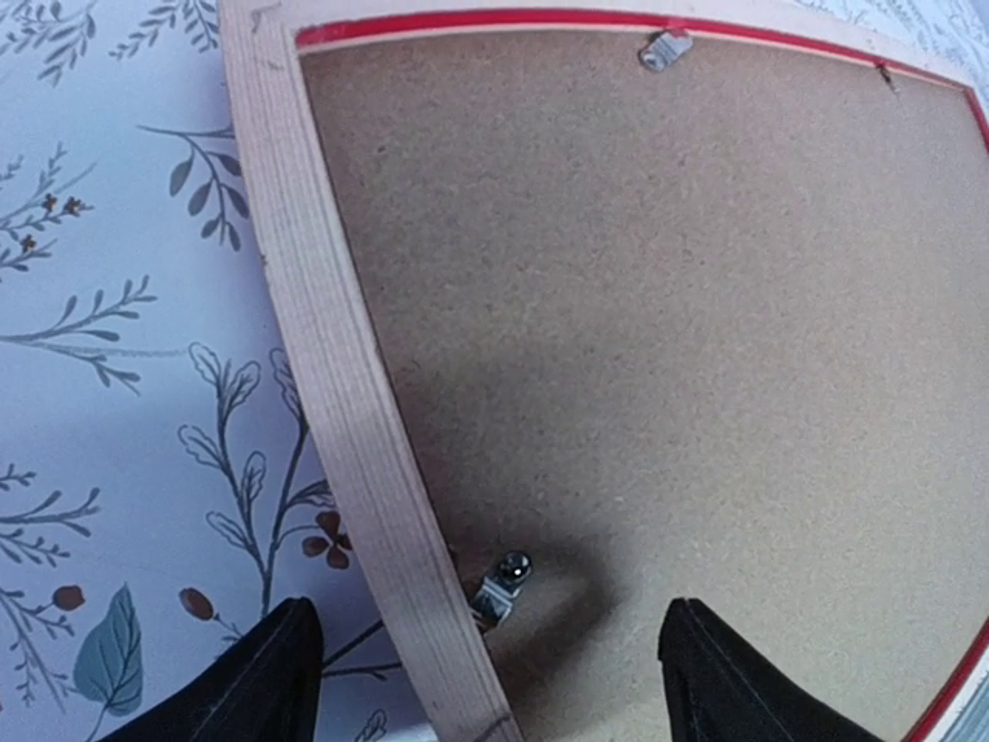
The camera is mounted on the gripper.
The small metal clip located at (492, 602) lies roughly 0.7 cm from the fingertips.
